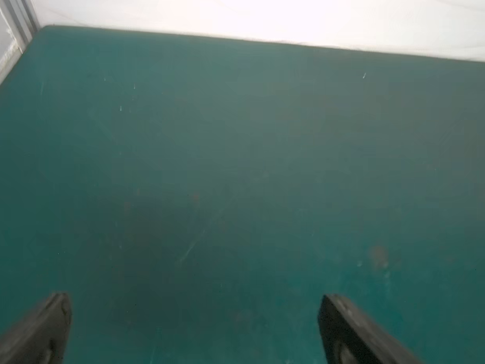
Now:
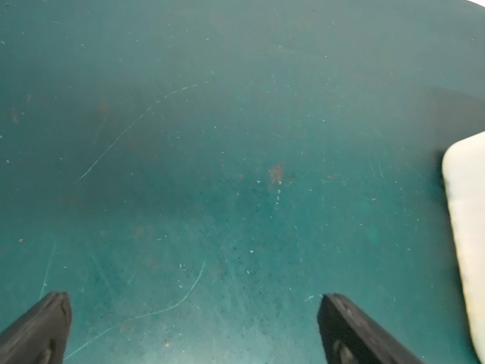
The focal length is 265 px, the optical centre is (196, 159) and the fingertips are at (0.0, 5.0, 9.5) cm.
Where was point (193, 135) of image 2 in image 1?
[280, 218]
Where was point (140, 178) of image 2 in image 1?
[234, 261]
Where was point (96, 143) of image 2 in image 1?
[191, 229]
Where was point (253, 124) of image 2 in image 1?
[339, 204]
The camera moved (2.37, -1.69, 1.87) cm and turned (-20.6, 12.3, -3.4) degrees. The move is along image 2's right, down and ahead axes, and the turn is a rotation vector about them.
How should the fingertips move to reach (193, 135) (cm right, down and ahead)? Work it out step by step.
Match in image 1: (280, 218)
Lens distortion: small
Corrected for the turn = (280, 218) rotated by (20.6, -12.3, 3.4) degrees = (219, 124)
Shift in x = 219 − 193 = 26 px
Pixels from centre = 219 − 196 = 23 px
Depth = (focal length × move right − pixels from centre × move ahead) / shift = (265 × 2.37 − 23 × 1.87) / 26 = (628.05 − 43.01) / 26 = 585.04 / 26 = 22.5 cm
Right of the camera = (x − centre x) × depth / focal length = (193 − 196) × 22.5 / 265 = -0.3 cm
Down from the camera = (y − centre y) × depth / focal length = (135 − 159) × 22.5 / 265 = -2.0 cm
Offset = (right, down, depth) − fingertips = (-0.3, -2.0, 22.5) − (0.0, 5.0, 9.5) = (-0.3, -7.0, 13.0) cm
Between the fingers? no
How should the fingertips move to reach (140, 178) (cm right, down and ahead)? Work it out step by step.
Match in image 1: (234, 261)
Lens distortion: small
Corrected for the turn = (234, 261) rotated by (20.6, -12.3, 3.4) degrees = (173, 161)
Shift in x = 173 − 140 = 33 px
Pixels from centre = 173 − 196 = -23 px
Depth = (focal length × move right − pixels from centre × move ahead) / shift = (265 × 2.37 − (-23) × 1.87) / 33 = (628.05 − (-43.01)) / 33 = 671.06 / 33 = 20.3 cm
Right of the camera = (x − centre x) × depth / focal length = (140 − 196) × 20.3 / 265 = -4.3 cm
Down from the camera = (y − centre y) × depth / focal length = (178 − 159) × 20.3 / 265 = 1.5 cm
Offset = (right, down, depth) − fingertips = (-4.3, 1.5, 20.3) − (0.0, 5.0, 9.5) = (-4.3, -3.5, 10.8) cm
Between the fingers? no
